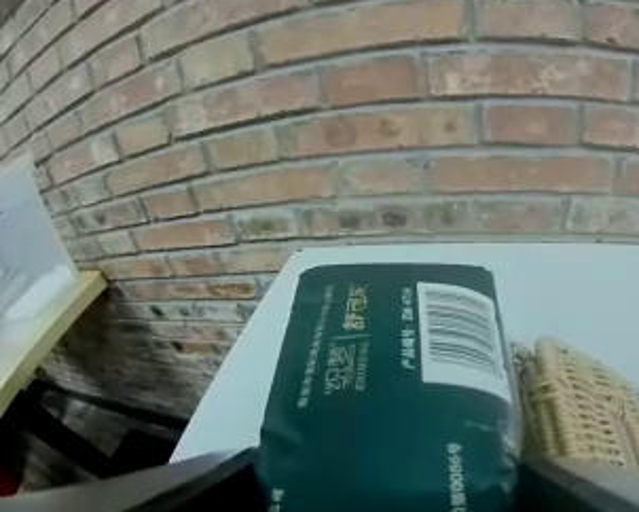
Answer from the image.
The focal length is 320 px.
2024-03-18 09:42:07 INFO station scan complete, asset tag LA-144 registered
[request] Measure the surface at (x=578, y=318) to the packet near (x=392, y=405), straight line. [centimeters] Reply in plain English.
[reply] Approximately 28.1 centimetres.
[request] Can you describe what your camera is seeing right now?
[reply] I see a dark green plastic-wrapped packet with a white barcode label, held close to my camera above a white surface. Something woven and straw-coloured sits to the right of it. Behind everything is a brick wall, with part of another pale surface at the left.
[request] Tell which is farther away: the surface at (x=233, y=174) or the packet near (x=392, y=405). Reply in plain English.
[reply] I'd go with the surface at (x=233, y=174).
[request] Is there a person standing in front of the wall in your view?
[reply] No, I don't see anyone in front of the wall.
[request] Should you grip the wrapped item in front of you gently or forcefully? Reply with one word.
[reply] Gently
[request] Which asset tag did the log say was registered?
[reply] The log says asset tag LA-144 was registered.
